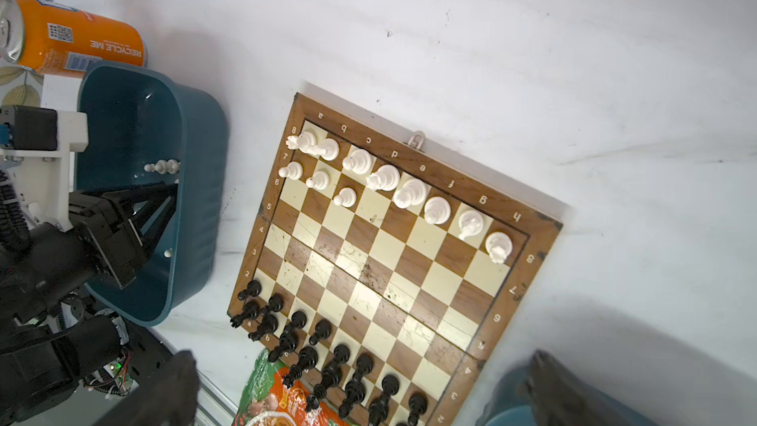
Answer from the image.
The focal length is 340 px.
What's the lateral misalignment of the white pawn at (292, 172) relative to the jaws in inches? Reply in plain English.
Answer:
Compared with the fingertips, the white pawn at (292, 172) sits off to the side by 2.3 inches left.
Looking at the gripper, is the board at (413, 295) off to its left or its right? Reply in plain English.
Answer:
With the gripper as reference, the board at (413, 295) sits to the right.
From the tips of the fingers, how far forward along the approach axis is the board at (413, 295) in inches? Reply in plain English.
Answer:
The board at (413, 295) lies ahead of the gripper tips, along the gripper axis, by 5.9 inches.
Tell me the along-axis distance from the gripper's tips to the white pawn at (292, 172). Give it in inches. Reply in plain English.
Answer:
For the fingertips to be even with the white pawn at (292, 172), the arm must advance 8.6 inches.
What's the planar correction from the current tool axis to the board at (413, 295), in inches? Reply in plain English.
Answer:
The sideways and vertical offset from the gripper's axis to the board at (413, 295) is 1.8 inches right and 4.8 inches down.
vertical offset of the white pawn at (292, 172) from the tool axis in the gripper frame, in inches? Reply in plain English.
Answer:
The up/down offset of the white pawn at (292, 172) from the tool axis, in the gripper frame, is 1.9 inches down.
